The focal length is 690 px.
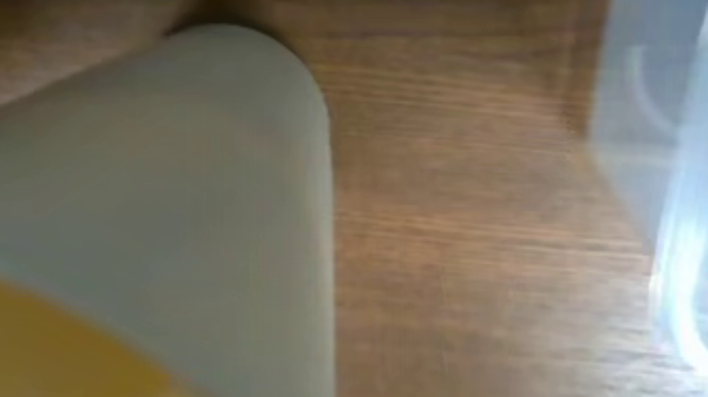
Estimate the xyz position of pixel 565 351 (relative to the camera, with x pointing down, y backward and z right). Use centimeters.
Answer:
(5.6, -25.5, 7.7)

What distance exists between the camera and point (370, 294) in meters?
0.25

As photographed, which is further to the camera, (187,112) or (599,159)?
(599,159)

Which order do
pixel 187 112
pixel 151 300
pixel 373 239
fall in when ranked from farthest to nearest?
pixel 373 239 > pixel 187 112 > pixel 151 300

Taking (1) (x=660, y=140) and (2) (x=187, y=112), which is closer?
(2) (x=187, y=112)

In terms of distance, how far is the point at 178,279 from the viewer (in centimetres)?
7.0

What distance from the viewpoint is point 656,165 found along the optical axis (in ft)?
0.74

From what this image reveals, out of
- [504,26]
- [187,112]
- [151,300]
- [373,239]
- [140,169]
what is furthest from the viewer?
[373,239]

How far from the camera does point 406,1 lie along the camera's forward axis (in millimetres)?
208

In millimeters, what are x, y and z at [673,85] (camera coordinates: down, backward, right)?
(-34, -215, 96)

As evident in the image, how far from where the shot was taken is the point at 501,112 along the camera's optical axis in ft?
0.72

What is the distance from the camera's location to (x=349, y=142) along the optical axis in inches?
8.89

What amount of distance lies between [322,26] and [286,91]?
43 mm

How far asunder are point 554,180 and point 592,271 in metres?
0.04

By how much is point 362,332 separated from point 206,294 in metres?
0.19

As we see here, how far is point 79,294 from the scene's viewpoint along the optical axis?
5.9cm

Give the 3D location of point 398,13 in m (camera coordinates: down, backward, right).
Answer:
(-0.056, -0.209, 0.013)

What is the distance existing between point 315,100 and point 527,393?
141 millimetres

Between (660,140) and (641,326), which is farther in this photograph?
(641,326)

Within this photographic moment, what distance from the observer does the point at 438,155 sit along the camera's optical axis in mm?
227

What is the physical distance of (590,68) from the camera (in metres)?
0.21

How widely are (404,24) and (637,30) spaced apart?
0.07 metres
